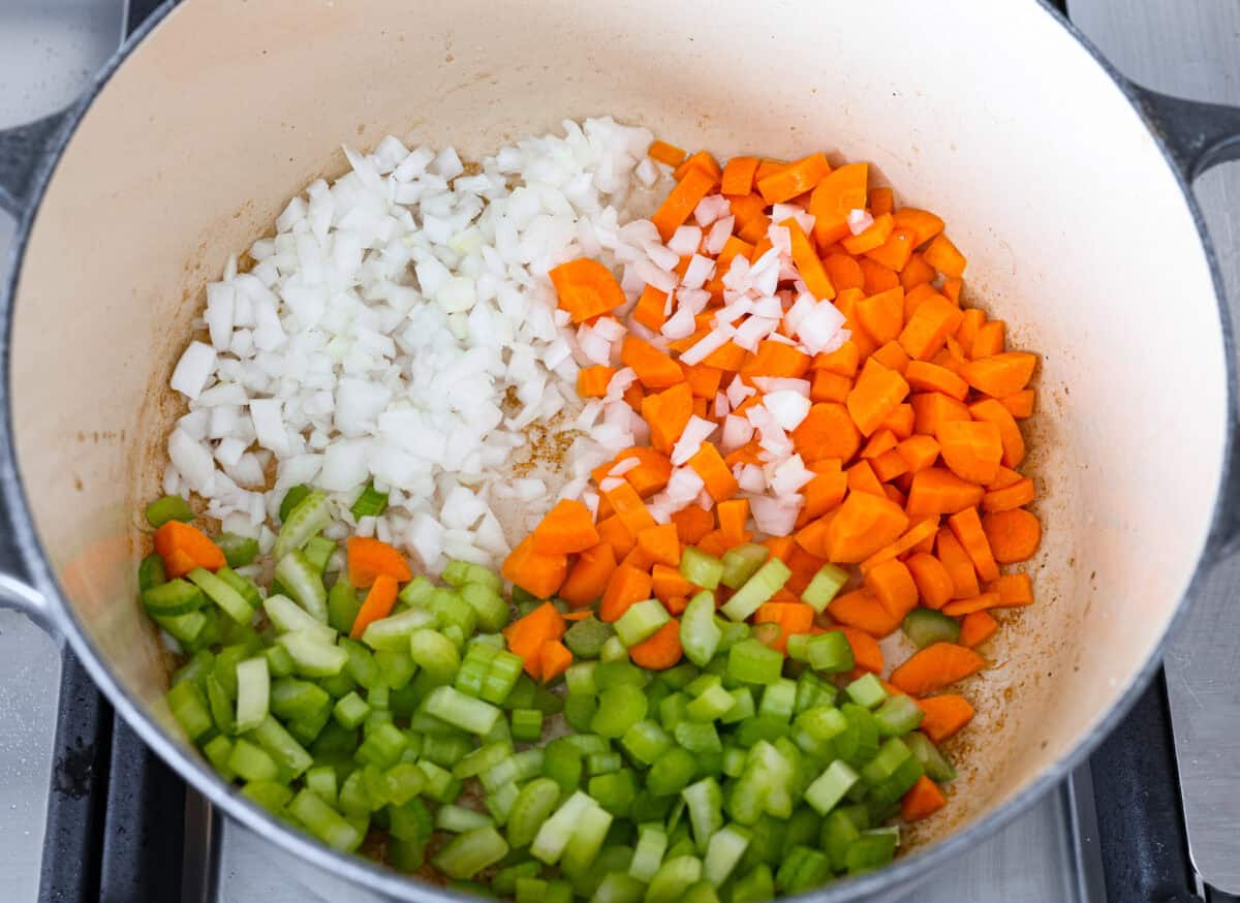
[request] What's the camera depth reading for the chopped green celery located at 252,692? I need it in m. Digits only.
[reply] 0.413
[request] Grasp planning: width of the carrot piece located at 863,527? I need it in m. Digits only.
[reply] 0.015
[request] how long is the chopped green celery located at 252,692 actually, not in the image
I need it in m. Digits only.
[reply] 0.017
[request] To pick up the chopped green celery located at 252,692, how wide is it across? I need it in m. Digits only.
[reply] 0.007
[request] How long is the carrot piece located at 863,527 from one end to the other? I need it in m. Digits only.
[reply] 0.023
